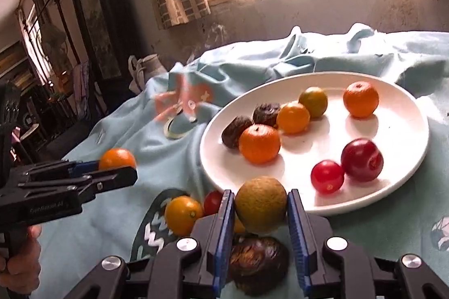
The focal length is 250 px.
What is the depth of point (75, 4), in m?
1.353
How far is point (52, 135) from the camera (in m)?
2.572
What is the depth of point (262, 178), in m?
0.122
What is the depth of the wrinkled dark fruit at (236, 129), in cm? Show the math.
Actual size ≈ 4.0 cm
Edge pixels: (226, 145), (245, 116)
Apparent size = √((245 − 226)² + (145 − 116)²) = 35 px
Depth = focal length × actual size / apparent size = 250 × 4.0 / 35 = 28.6 cm
